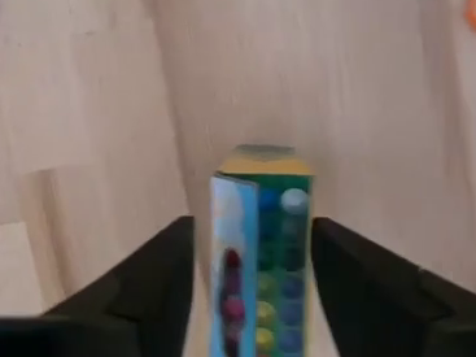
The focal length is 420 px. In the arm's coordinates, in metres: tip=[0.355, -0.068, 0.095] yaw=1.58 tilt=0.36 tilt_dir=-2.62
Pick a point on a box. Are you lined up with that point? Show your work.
Box: at (261, 181)
Where the gripper would land: (257, 236)
Offset right in the picture ≈ 0.001 m
Offset up in the picture ≈ 0.015 m
Picture right, in the arm's axes = (cos(yaw), sin(yaw)) = (cos(1.58), sin(1.58)) = (-0.009, 1.000)
Picture up, in the arm's axes = (-sin(yaw), cos(yaw)) = (-1.000, -0.009)
Move = offset right × picture right + offset up × picture up = 0.001 × (-0.009, 1.000) + 0.015 × (-1.000, -0.009) = (-0.015, 0.001) m
Target = tip + move = (0.355, -0.068) + (-0.015, 0.001) = (0.340, -0.067) m
Length of the move = √((-0.015)² + 0.001²) = 0.015 m
Lined up (within 0.02 m)? 0.015 < 0.02, so yes
